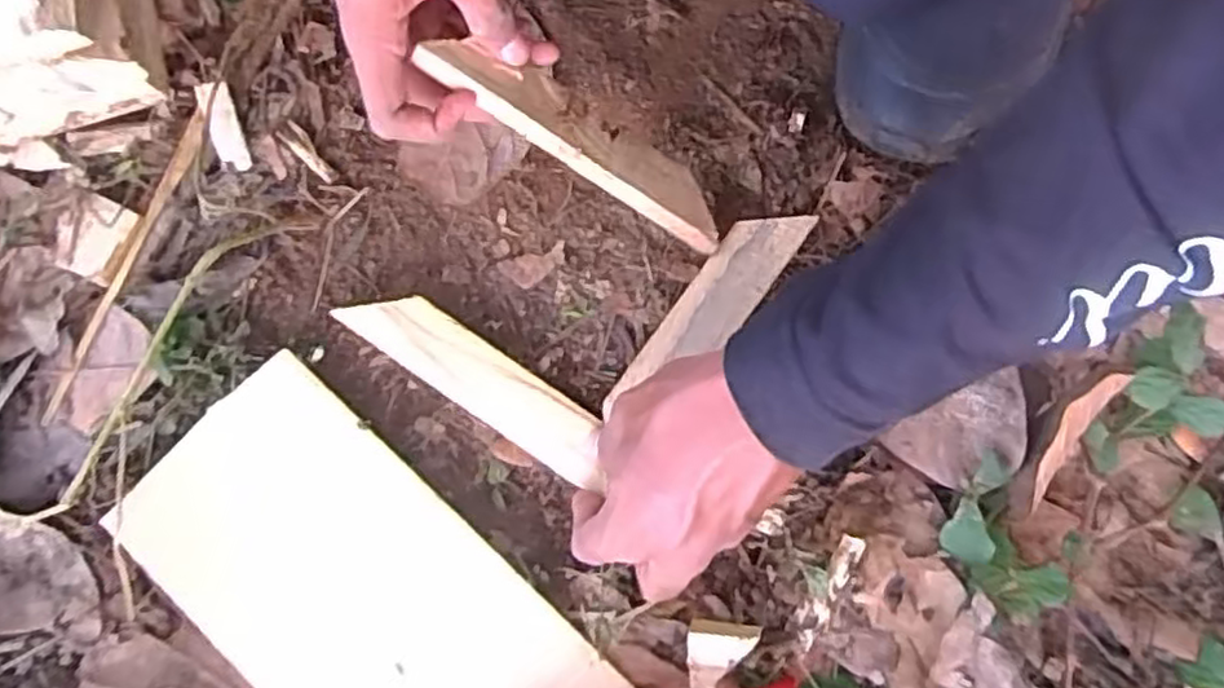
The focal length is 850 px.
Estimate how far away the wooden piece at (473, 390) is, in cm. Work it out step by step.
Endpoints: (340, 307), (596, 485)
Actual size: about 15.2 cm
Size in the image = sqrt((596 - 340)^2 + (485 - 307)^2) = 312 px
Distance = focal length * actual size / size in the image = 850 * 15.2 / 312 = 41.4 cm
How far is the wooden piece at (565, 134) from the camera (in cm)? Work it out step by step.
Endpoints: (425, 40), (719, 236)
Actual size: about 16.8 cm
Size in the image = sqrt((719 - 425)^2 + (236 - 40)^2) = 353 px
Distance = focal length * actual size / size in the image = 850 * 16.8 / 353 = 40.5 cm
